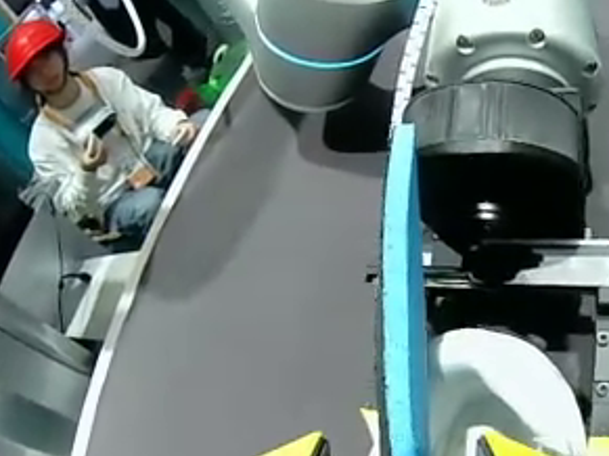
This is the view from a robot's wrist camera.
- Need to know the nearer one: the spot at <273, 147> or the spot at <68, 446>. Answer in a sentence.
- The spot at <273, 147> is nearer the lens.
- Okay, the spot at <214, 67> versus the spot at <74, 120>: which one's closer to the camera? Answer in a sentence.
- The nearer one is the spot at <74, 120>.
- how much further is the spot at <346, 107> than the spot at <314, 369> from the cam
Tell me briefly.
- Just about 15.7 centimeters.
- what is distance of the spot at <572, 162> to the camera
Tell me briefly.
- 11.5 centimeters, roughly.
